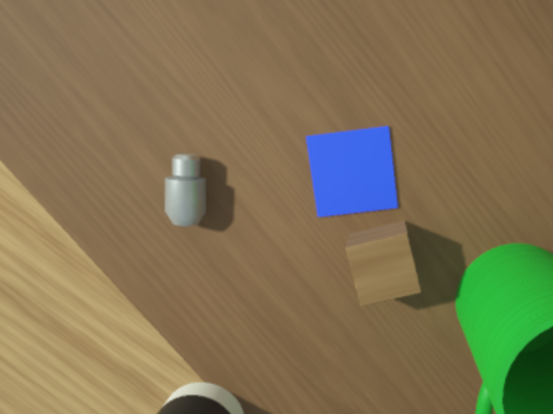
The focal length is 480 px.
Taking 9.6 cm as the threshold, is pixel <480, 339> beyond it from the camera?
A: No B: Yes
B: Yes
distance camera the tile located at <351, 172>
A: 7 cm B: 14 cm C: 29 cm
C: 29 cm
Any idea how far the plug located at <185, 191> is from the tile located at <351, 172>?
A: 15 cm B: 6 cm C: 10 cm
C: 10 cm
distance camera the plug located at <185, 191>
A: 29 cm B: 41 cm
A: 29 cm
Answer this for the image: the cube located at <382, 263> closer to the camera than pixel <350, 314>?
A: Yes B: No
A: Yes
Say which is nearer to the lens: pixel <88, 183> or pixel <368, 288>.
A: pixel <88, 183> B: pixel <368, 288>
B: pixel <368, 288>
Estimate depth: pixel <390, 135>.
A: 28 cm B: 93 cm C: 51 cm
A: 28 cm
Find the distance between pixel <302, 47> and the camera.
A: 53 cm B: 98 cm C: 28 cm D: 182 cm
C: 28 cm
